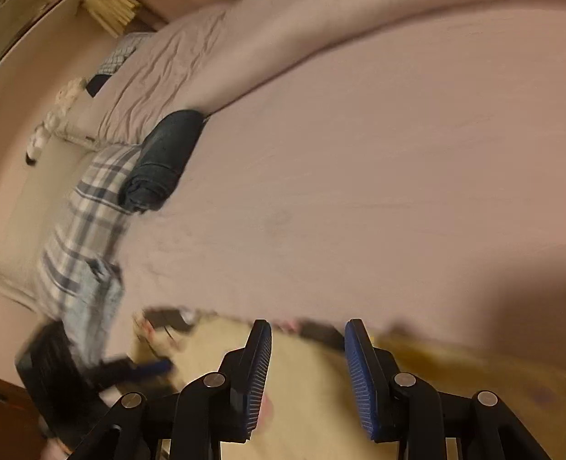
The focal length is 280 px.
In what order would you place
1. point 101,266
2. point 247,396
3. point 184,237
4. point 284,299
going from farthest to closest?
1. point 101,266
2. point 184,237
3. point 284,299
4. point 247,396

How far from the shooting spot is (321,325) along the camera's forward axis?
0.146 metres

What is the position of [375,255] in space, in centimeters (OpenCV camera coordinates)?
(4.9, 1.3, 14.4)

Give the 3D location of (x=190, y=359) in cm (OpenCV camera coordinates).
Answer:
(-7.9, 10.5, 20.8)

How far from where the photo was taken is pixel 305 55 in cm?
35.9

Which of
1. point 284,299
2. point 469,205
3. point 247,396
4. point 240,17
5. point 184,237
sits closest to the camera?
point 247,396

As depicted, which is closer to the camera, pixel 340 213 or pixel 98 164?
pixel 340 213

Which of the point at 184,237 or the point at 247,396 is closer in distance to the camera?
the point at 247,396

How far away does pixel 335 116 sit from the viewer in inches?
9.30

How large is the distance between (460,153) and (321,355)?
0.449ft

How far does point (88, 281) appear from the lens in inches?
20.74

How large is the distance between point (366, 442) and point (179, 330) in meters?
0.187

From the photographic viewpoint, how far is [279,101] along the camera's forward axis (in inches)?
13.46

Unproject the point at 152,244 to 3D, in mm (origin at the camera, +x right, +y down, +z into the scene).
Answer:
(-220, 21, 438)

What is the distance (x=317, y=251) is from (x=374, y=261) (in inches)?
1.65

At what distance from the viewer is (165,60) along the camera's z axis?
807mm

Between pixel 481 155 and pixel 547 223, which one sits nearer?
pixel 547 223

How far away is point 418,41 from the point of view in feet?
0.689

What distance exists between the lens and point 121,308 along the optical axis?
1.477ft

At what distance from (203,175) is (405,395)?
392 mm

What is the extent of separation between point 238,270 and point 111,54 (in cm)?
143.7

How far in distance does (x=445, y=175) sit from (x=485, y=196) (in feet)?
0.091

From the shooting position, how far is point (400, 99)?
0.621 ft
